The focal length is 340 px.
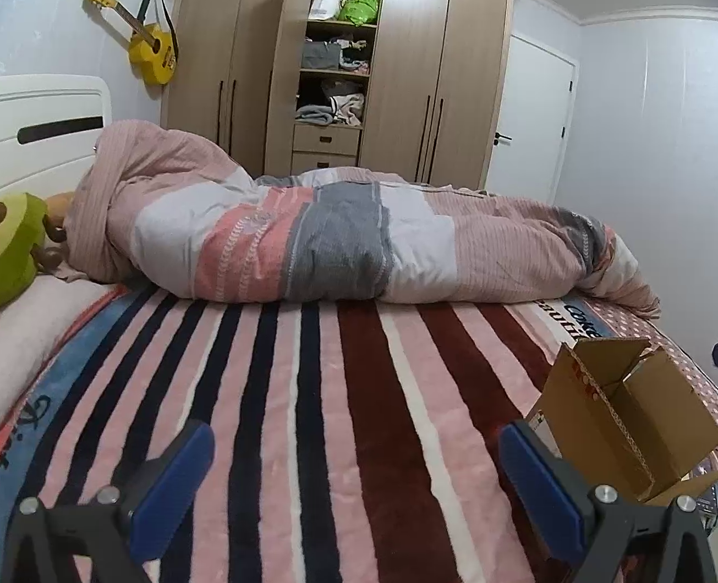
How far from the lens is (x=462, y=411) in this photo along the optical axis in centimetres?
40.2

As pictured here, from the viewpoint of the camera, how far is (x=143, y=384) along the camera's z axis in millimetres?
383

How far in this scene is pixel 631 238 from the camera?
1848mm

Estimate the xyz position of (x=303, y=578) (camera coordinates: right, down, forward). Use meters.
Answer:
(-0.048, 0.245, 0.209)

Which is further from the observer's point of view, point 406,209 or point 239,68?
point 239,68

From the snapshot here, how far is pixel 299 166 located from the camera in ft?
6.659

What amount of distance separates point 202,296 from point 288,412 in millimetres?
310

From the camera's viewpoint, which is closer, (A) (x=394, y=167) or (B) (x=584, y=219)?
(B) (x=584, y=219)

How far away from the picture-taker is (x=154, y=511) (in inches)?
2.36

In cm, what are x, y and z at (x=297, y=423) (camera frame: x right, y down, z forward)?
(-7.2, 15.3, 36.7)

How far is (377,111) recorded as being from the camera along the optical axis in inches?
73.92

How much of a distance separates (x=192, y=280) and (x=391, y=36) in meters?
1.953

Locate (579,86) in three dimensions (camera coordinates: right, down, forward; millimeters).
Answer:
(1989, -1949, 2171)

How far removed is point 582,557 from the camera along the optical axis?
42 millimetres

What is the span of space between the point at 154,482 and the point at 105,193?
0.693 m

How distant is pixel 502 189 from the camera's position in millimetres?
2718

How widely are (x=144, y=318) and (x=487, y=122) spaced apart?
223.1 centimetres

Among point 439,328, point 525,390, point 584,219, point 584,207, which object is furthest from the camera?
point 584,207

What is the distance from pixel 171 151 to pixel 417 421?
86.0 cm

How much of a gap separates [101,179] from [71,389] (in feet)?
1.389

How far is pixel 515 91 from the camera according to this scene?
7.465 feet

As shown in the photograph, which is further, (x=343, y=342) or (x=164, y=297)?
(x=164, y=297)

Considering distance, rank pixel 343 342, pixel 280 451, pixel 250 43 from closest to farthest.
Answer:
pixel 280 451 < pixel 343 342 < pixel 250 43
